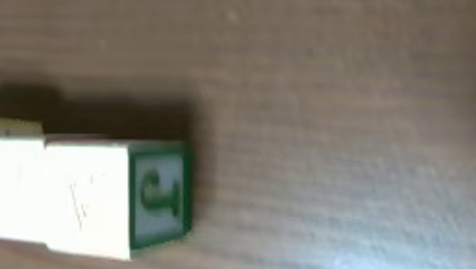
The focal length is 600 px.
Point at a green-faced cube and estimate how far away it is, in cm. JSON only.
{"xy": [121, 190], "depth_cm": 16.0}
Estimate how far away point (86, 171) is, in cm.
16.4
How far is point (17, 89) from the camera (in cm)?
21.5
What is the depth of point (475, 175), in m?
0.15
